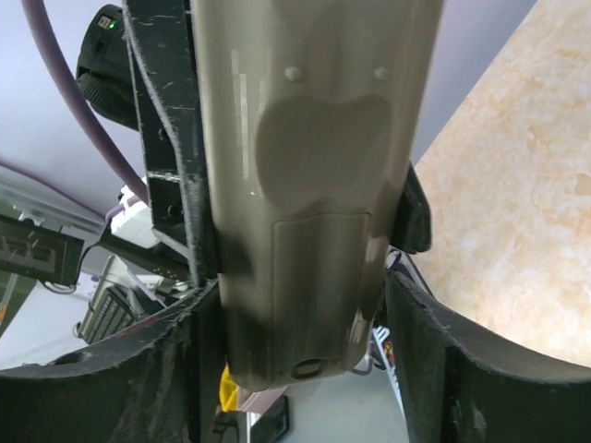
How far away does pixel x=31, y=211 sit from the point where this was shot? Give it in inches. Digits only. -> 30.5
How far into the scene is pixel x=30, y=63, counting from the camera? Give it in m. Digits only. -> 0.656
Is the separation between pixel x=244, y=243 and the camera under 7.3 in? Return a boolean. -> True
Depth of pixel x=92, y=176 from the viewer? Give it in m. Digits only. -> 0.767
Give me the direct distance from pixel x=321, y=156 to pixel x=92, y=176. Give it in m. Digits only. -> 0.783
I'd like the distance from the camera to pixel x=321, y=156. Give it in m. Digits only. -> 0.086
